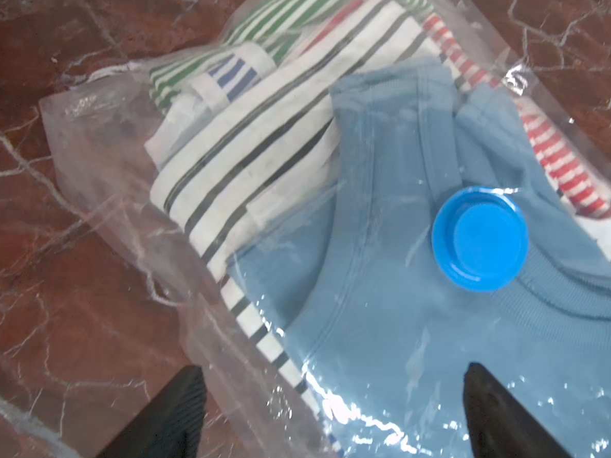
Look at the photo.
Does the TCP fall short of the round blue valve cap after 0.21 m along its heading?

no

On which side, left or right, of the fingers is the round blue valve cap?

right

